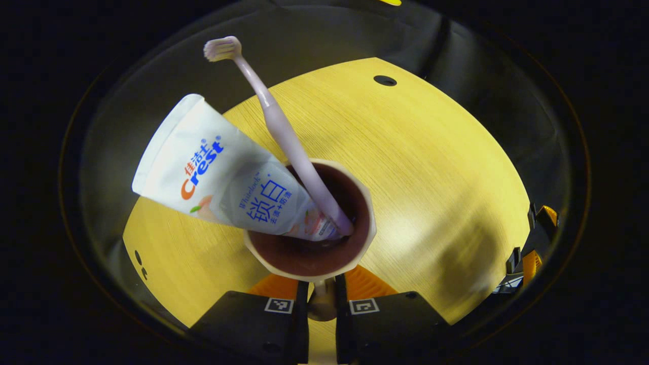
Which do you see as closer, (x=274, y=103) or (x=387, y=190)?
(x=274, y=103)

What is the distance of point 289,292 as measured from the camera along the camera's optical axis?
75mm

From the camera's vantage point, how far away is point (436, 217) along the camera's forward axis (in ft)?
0.618

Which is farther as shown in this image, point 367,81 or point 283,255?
point 367,81

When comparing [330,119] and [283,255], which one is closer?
[283,255]

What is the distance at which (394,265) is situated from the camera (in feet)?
0.569

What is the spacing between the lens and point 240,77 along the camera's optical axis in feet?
0.625

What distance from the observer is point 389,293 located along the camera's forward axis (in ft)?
0.227

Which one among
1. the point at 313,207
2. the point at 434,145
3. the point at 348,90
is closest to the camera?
the point at 313,207

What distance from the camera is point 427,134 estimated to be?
23.6cm

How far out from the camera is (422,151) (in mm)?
225

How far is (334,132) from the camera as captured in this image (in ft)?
0.772

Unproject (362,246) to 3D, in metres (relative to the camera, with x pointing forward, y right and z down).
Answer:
(0.080, 0.021, 0.037)

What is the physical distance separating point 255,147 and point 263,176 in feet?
0.048

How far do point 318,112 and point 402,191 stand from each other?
19.6cm

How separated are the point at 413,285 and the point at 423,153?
230 millimetres

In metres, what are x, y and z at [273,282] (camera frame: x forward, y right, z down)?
(0.086, -0.033, 0.072)

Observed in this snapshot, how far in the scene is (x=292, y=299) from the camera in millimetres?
64

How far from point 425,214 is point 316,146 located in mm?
192

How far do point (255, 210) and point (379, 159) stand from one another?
7.74 inches

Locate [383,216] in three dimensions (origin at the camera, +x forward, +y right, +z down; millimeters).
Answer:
(195, 77, 44)

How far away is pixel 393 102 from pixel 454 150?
15.9 cm

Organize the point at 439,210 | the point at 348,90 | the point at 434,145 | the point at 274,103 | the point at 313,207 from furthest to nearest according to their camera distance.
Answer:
the point at 348,90, the point at 434,145, the point at 439,210, the point at 313,207, the point at 274,103
